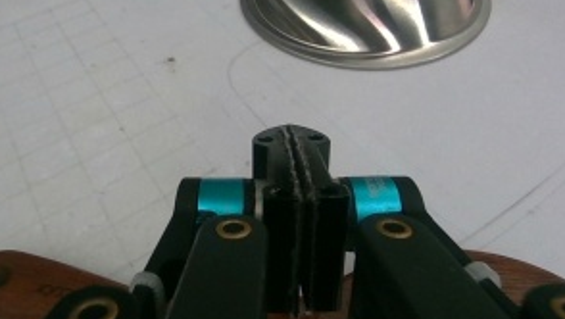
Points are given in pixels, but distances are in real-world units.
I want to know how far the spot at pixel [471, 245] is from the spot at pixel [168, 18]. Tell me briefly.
roughly 203 millimeters
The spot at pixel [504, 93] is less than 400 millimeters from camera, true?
yes
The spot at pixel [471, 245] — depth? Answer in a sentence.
It's roughly 157 millimeters from the lens.
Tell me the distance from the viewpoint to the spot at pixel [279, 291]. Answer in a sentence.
The depth is 78 millimeters.
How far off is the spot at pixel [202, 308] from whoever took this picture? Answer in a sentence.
The camera is 52 millimeters from the spot at pixel [202, 308].
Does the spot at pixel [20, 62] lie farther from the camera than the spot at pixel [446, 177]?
yes
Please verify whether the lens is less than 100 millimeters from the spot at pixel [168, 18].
no
